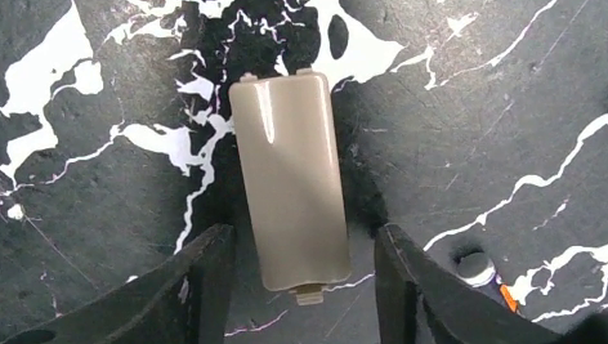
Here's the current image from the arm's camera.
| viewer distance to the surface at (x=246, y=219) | 6.0 inches |
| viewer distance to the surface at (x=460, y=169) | 5.8 inches |
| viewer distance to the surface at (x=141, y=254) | 6.1 inches |
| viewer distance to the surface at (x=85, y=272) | 6.2 inches |
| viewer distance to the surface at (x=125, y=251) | 6.1 inches |
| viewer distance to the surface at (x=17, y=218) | 5.9 inches |
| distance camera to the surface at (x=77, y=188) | 5.7 inches |
